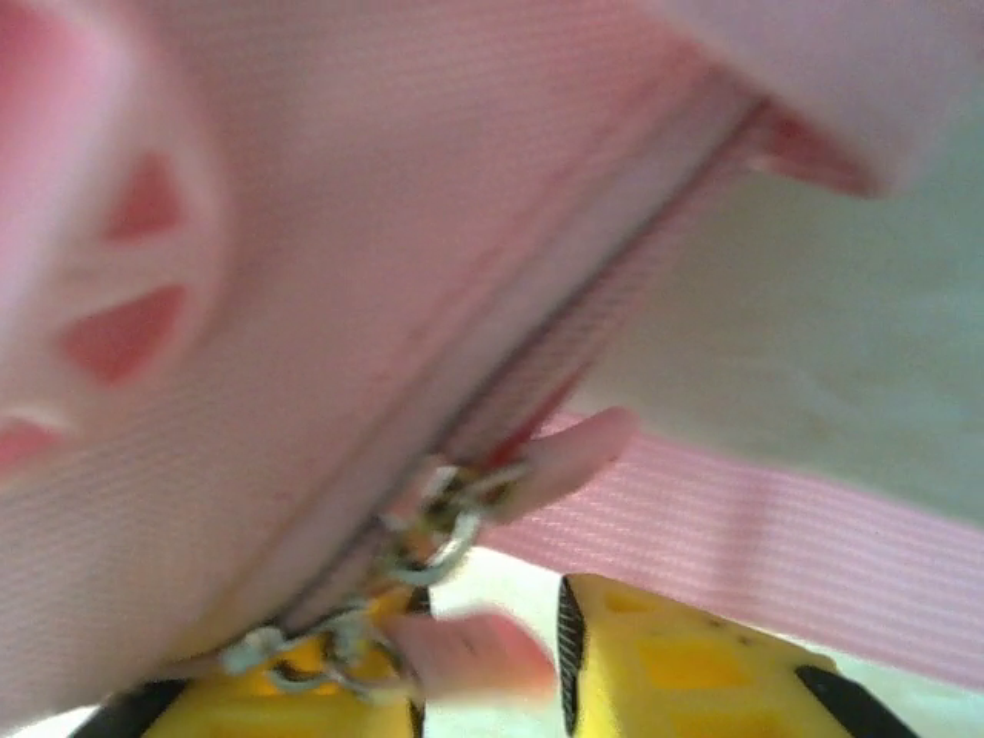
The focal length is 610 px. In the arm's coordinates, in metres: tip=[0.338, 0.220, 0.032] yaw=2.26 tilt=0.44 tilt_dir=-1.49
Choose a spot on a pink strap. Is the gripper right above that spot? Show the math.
Pink strap: pixel (769, 525)
Where the gripper would land: (536, 543)
Error right in the image: about 0.040 m
Error up in the image: about 0.010 m
Image right, in the arm's axes = (cos(yaw), sin(yaw)) = (cos(2.26), sin(2.26)) = (-0.636, 0.772)
Image up, in the arm's axes = (-sin(yaw), cos(yaw)) = (-0.772, -0.636)
Move = error right * image right + error up * image up = 0.040 * (-0.636, 0.772) + 0.010 * (-0.772, -0.636) = (-0.033, 0.025) m
Target = tip + move = (0.338, 0.220) + (-0.033, 0.025) = (0.305, 0.245) m
Length of the move = sqrt((-0.033)^2 + 0.025^2) = 0.041 m
Lined up (within 0.02 m)? 0.041 >= 0.02, so no
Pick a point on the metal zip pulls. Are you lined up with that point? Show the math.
Metal zip pulls: pixel (448, 531)
Where the gripper would land: (536, 543)
Error right in the image: about -0.001 m
Error up in the image: about 0.019 m
Image right, in the arm's axes = (cos(yaw), sin(yaw)) = (cos(2.26), sin(2.26)) = (-0.636, 0.772)
Image up, in the arm's axes = (-sin(yaw), cos(yaw)) = (-0.772, -0.636)
Move = error right * image right + error up * image up = -0.001 * (-0.636, 0.772) + 0.019 * (-0.772, -0.636) = (-0.014, -0.013) m
Target = tip + move = (0.338, 0.220) + (-0.014, -0.013) = (0.324, 0.207) m
Length of the move = sqrt((-0.014)^2 + (-0.013)^2) = 0.019 m
Lined up (within 0.02 m)? 0.019 < 0.02, so yes
